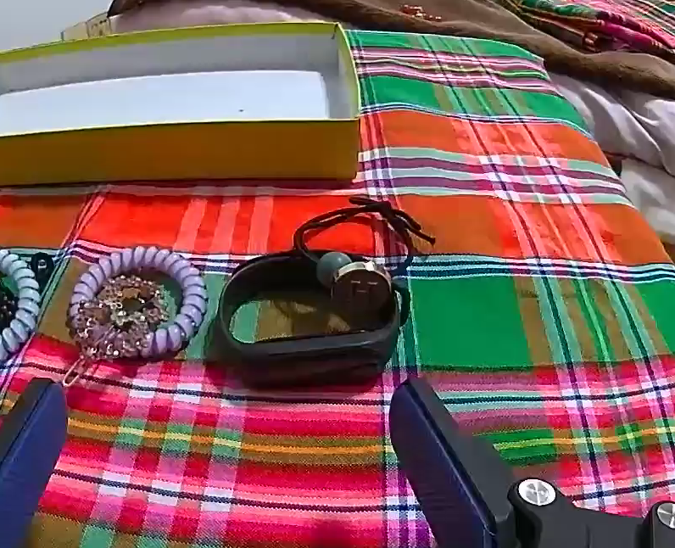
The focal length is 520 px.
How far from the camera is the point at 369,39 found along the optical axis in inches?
15.81

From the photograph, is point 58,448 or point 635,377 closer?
point 58,448

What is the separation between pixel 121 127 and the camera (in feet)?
0.731

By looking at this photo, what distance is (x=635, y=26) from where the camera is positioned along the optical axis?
56.0cm

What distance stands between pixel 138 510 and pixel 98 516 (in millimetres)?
12

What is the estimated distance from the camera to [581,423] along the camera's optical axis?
16.1 centimetres

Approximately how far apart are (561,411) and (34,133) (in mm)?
260

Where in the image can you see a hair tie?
(309, 315)

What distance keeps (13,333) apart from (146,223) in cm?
8.1

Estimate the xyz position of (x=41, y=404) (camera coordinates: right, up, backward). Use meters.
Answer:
(-0.060, -0.028, -0.093)

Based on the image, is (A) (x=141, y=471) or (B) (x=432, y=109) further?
(B) (x=432, y=109)

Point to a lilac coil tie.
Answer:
(136,304)

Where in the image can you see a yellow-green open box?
(134, 115)

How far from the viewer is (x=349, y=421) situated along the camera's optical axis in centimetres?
16.1

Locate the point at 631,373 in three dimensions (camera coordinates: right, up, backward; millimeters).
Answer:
(114, -38, -175)

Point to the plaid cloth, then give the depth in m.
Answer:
[228, 498], 0.139 m

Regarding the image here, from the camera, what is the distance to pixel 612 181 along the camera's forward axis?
0.878ft

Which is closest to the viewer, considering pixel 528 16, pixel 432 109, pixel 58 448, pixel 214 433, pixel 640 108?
pixel 58 448

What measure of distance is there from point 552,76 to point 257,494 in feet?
1.695

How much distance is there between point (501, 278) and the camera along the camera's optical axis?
20.7 centimetres

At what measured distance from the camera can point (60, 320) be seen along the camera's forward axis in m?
0.178
